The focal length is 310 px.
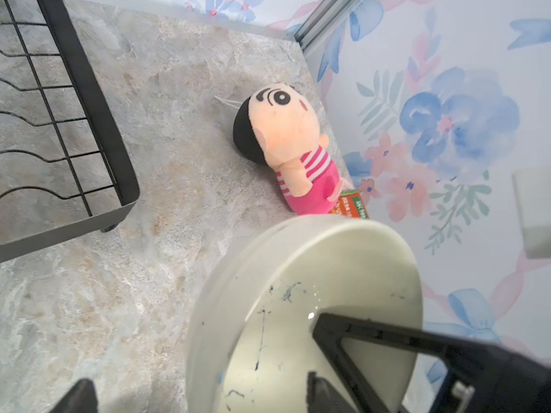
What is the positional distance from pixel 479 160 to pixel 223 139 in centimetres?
37.4

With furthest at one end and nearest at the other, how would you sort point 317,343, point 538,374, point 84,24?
1. point 84,24
2. point 317,343
3. point 538,374

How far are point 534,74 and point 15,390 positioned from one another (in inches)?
25.79

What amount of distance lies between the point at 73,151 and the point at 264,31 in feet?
1.424

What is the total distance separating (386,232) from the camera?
162 millimetres

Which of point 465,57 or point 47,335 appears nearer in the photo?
point 47,335

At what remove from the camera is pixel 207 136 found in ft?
1.324

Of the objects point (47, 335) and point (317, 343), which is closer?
point (317, 343)

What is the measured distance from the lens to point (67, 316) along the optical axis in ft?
0.779

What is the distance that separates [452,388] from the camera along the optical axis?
0.149 meters

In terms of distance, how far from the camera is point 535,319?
0.514 m

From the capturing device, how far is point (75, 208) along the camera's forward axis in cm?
26.5

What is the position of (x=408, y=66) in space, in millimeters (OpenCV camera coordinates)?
(206, -213, 577)

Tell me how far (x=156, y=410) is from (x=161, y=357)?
0.139 feet

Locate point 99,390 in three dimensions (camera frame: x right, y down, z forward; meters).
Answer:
(-0.151, 0.149, 0.238)

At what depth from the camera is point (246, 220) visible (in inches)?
15.82

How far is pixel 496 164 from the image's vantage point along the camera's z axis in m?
0.519

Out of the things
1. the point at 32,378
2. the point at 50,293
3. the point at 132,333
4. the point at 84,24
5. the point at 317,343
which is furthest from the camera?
the point at 84,24

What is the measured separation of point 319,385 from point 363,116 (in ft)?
1.948

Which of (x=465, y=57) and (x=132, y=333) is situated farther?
(x=465, y=57)

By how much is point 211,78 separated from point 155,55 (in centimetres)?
8.6

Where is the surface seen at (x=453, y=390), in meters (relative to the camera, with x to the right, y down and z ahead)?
(0.071, 0.072, 0.149)

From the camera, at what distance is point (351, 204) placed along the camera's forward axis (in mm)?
550
